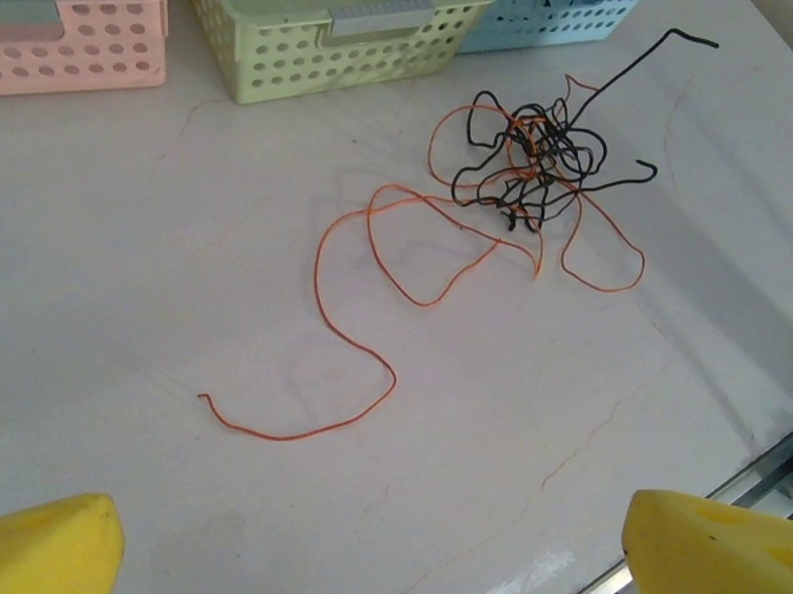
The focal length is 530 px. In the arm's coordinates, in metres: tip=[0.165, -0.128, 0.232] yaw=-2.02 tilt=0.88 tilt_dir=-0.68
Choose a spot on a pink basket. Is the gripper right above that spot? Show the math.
Pink basket: at (110, 47)
Spot straight below the gripper: (266, 537)
Error right in the picture ~ -0.120 m
Error up in the picture ~ 0.286 m
Picture right, in the arm's axes = (cos(yaw), sin(yaw)) = (cos(-2.02), sin(-2.02)) = (-0.434, -0.901)
Picture up, in the arm's axes = (-sin(yaw), cos(yaw)) = (0.901, -0.434)
Move = error right * picture right + error up * picture up = -0.120 * (-0.434, -0.901) + 0.286 * (0.901, -0.434) = (0.310, -0.016) m
Target = tip + move = (0.165, -0.128) + (0.310, -0.016) = (0.475, -0.144) m
Length of the move = sqrt(0.310**2 + (-0.016)**2) = 0.310 m
Lined up (within 0.02 m)? 0.310 >= 0.02, so no
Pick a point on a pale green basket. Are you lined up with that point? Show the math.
Pale green basket: at (277, 47)
Spot straight below the gripper: (266, 537)
Error right in the picture ~ -0.017 m, after correcting for the viewing angle (in raw pixels, the point is right of the landing spot)
Error up in the picture ~ 0.306 m
Picture right, in the arm's axes = (cos(yaw), sin(yaw)) = (cos(-2.02), sin(-2.02)) = (-0.434, -0.901)
Picture up, in the arm's axes = (-sin(yaw), cos(yaw)) = (0.901, -0.434)
Move = error right * picture right + error up * picture up = -0.017 * (-0.434, -0.901) + 0.306 * (0.901, -0.434) = (0.283, -0.117) m
Target = tip + move = (0.165, -0.128) + (0.283, -0.117) = (0.448, -0.245) m
Length of the move = sqrt(0.283**2 + (-0.117)**2) = 0.306 m
Lined up (within 0.02 m)? 0.306 >= 0.02, so no
